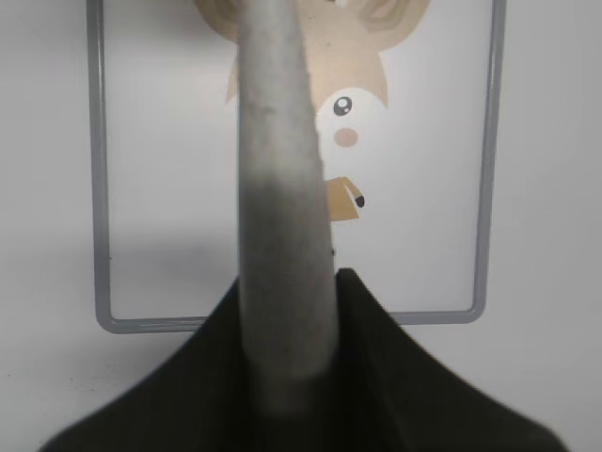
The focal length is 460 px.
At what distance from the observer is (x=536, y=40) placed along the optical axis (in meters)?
0.262

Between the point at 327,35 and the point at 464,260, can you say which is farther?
the point at 464,260

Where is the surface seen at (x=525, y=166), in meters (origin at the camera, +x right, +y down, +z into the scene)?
(0.130, -0.025, 0.271)

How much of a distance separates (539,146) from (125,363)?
0.883ft

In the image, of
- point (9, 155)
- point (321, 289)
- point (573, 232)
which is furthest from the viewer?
point (573, 232)

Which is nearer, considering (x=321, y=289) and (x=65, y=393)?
(x=321, y=289)

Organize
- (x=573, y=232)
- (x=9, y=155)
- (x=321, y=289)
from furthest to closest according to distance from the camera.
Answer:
(x=573, y=232) > (x=9, y=155) > (x=321, y=289)

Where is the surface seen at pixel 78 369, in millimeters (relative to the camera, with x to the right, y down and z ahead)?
(-127, 91, 263)

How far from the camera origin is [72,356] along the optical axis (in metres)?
0.262

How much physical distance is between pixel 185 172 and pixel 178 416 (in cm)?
20.1

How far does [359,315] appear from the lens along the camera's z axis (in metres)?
0.093

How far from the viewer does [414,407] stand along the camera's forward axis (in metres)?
0.063

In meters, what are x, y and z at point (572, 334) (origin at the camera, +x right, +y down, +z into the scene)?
(0.166, 0.078, 0.287)

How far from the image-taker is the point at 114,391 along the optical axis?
26.7 cm

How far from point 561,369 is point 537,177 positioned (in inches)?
4.79

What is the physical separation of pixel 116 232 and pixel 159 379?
0.198 metres

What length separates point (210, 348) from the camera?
8.3 cm

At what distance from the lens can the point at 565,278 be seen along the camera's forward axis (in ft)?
0.927

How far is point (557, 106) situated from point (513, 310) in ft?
0.402

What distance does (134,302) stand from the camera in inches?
10.13

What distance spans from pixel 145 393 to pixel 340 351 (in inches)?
1.59

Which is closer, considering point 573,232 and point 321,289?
point 321,289

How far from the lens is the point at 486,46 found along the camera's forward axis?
259 millimetres
